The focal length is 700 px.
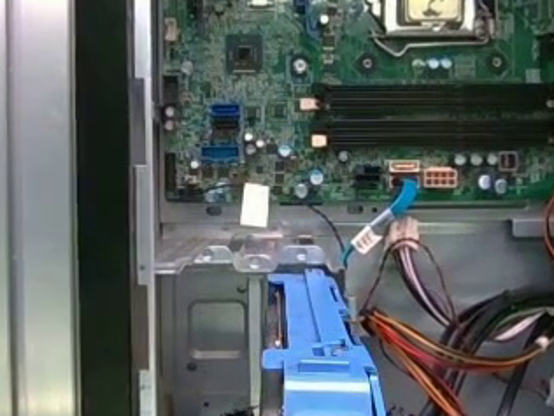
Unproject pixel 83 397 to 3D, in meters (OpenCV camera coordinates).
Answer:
(-0.071, 0.069, 0.254)

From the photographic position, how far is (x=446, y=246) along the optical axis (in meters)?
0.42

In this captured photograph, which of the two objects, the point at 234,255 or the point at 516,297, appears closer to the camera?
the point at 234,255

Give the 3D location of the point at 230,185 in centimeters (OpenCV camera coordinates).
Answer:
(-2.7, -1.4, 40.5)

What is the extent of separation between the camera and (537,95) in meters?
0.40

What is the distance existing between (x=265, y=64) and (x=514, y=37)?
0.15 metres

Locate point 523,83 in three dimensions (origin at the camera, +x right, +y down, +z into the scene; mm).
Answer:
(142, -72, 398)

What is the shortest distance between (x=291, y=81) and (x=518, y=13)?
138 millimetres

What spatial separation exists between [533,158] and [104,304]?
0.885ft

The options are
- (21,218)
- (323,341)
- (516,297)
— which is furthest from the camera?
(21,218)

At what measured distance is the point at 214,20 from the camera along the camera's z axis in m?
0.40

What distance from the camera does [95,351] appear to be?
25.4cm

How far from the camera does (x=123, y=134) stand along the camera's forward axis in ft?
0.82

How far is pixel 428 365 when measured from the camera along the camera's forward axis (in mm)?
363

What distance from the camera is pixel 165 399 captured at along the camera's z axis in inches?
16.84

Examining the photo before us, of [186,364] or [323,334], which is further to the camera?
[186,364]

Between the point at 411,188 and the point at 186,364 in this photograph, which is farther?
the point at 186,364

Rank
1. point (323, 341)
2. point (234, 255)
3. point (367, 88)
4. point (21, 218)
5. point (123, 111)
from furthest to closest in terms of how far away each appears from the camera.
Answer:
point (21, 218) → point (367, 88) → point (234, 255) → point (123, 111) → point (323, 341)

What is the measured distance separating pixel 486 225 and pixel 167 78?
208 millimetres

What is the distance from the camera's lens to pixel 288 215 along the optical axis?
41.6 cm

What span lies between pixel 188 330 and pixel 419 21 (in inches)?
9.05

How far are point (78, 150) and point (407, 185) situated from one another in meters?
0.18

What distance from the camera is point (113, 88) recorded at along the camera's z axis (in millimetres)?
250
